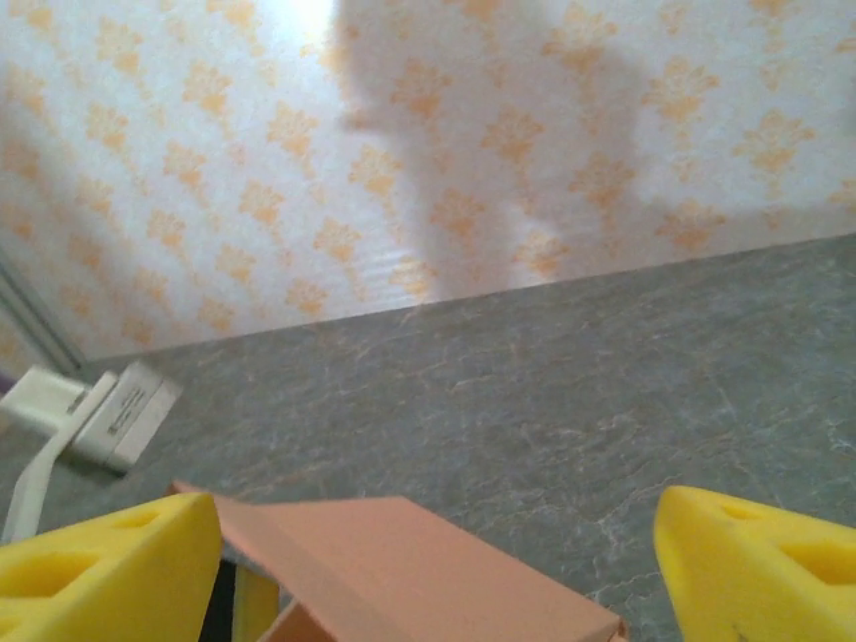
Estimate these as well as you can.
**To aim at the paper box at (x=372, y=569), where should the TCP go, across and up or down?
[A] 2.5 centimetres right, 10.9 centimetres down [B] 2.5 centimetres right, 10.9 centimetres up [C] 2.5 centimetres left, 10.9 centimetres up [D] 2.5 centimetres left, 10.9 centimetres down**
[D]

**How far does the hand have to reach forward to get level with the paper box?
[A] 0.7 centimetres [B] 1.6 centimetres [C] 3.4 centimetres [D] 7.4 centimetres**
[D]

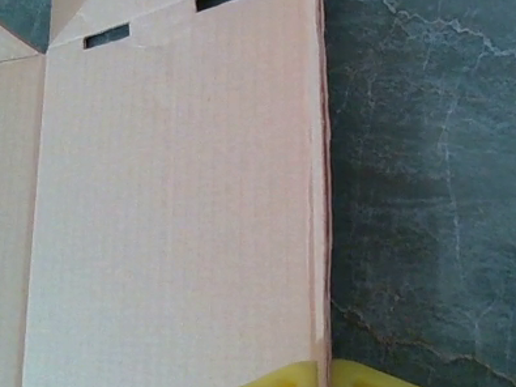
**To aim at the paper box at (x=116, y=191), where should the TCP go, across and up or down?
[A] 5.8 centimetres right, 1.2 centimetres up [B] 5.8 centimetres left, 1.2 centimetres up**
[B]

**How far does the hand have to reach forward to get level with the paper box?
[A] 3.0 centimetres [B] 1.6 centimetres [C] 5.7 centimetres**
[C]

